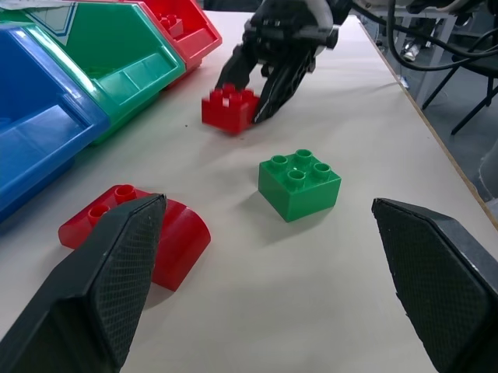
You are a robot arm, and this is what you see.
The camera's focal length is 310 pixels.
Is the green block at <299, 186> more than 2 cm wide, edge to edge?
Yes
Give your best guess for how wide the red block at <229, 109> is. Round it.
4 cm
Can you see whether the green block at <299, 186> or the red block at <229, 109> is farther from the camera?
The red block
